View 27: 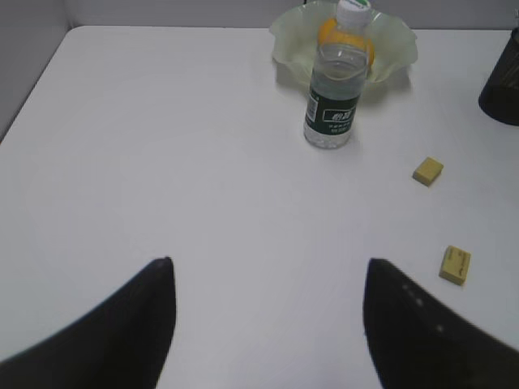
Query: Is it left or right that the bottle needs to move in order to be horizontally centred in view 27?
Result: left
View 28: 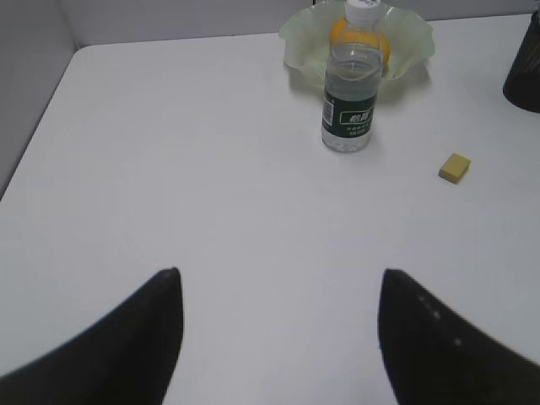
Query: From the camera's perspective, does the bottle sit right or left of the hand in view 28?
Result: right
